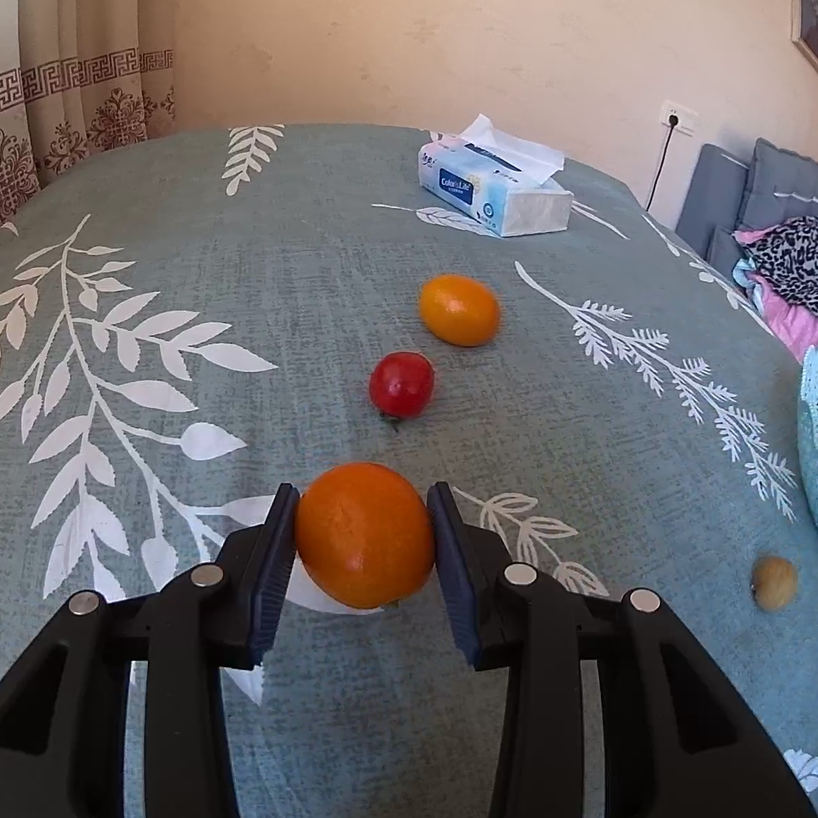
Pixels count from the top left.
Prompt: For grasp planning: is the width of the orange at (365, 535) more than 2 cm? Format: JSON
Response: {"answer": true}

Prompt: How do I get the orange at (365, 535) to the location of the red fruit at (401, 383)? Answer in camera directions: left/right, up/down, forward/back. Give it in cm. A rough figure will do. Use signs: + is right and down and forward. Format: JSON
Response: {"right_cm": 2, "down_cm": -4, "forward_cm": 7}

Prompt: Is the red fruit at (401, 383) too wide to fit between gripper fingers opened all the way to 5 cm? Format: JSON
Response: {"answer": false}

